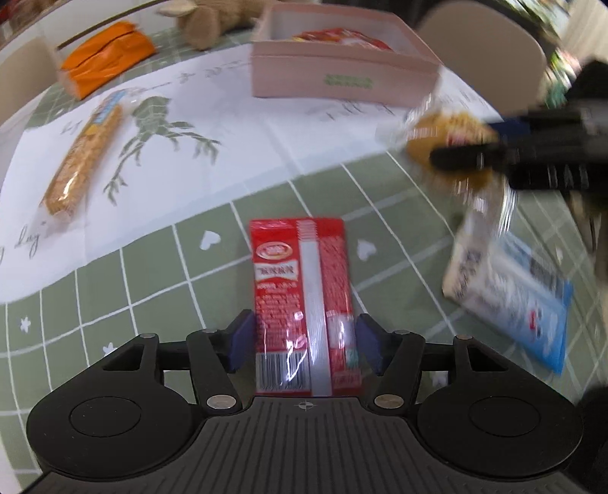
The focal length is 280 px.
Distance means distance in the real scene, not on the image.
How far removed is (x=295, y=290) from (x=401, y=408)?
9.9cm

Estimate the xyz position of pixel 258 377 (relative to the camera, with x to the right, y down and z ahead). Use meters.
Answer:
(-0.023, 0.063, 0.132)

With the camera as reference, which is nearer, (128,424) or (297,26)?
(128,424)

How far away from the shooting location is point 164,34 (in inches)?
15.53

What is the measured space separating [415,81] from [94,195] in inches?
13.16

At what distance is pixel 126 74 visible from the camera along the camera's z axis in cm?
31.3

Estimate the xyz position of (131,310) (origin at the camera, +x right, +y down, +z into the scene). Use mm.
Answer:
(-115, 40, 163)

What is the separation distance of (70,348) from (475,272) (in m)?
0.291

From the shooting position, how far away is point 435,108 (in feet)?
0.500

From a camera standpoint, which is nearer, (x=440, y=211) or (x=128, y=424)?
(x=128, y=424)

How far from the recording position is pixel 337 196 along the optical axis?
0.695 ft

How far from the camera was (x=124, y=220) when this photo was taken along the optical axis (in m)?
0.193

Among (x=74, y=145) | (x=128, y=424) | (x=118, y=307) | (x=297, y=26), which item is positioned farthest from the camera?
(x=297, y=26)

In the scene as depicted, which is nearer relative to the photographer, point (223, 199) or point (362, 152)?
point (223, 199)

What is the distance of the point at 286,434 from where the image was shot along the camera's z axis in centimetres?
5.1

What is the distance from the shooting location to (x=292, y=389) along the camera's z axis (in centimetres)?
12.9

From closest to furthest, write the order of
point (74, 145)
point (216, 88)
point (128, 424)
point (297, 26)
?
point (128, 424) → point (74, 145) → point (216, 88) → point (297, 26)

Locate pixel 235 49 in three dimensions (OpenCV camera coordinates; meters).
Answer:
(-0.100, -0.298, 0.334)

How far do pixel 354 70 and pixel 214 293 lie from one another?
0.788ft

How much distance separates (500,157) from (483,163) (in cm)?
1.1

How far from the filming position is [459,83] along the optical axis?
1.089ft

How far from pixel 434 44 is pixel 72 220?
35.20 inches

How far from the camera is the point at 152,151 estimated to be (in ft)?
0.749
